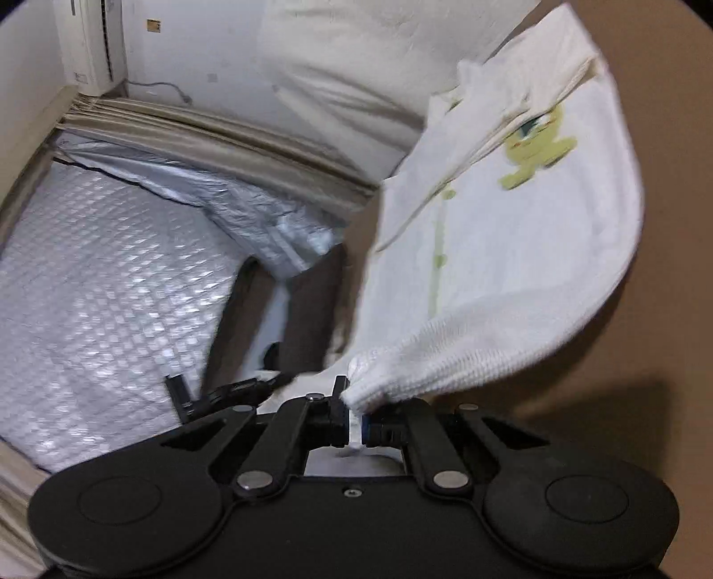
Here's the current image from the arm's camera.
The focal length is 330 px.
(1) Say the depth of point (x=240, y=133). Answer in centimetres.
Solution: 135.0
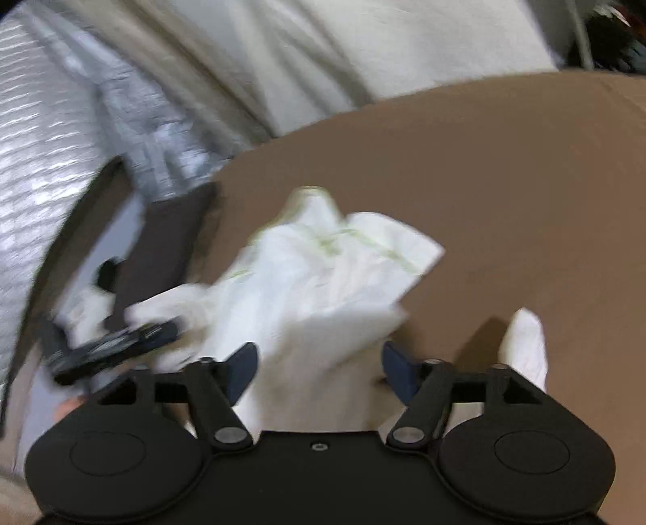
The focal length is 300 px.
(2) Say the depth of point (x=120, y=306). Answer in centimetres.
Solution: 48.2
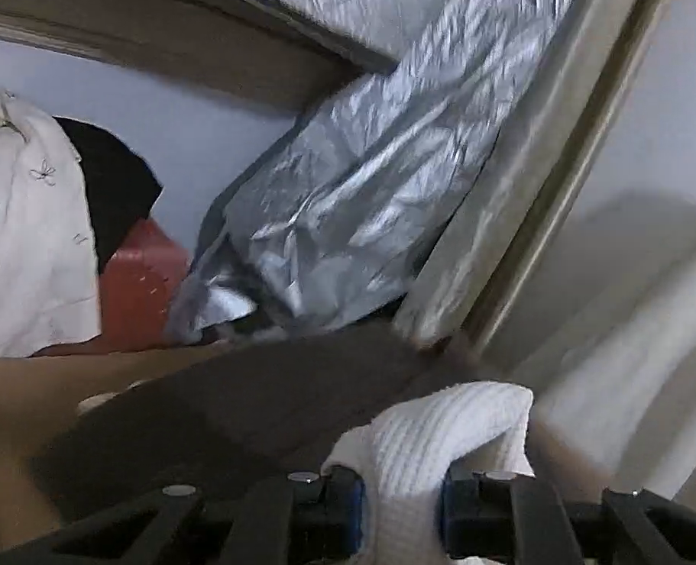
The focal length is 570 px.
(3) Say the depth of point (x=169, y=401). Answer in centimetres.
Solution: 33.8
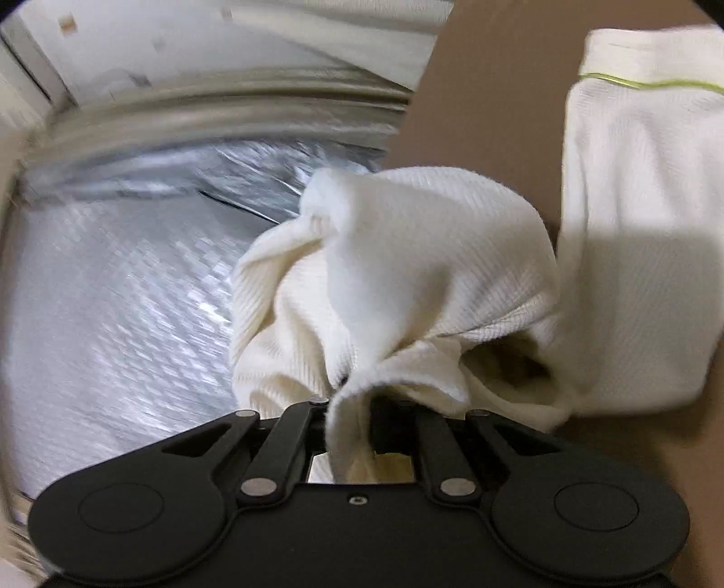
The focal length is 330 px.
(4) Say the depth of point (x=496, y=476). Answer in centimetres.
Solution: 6.5
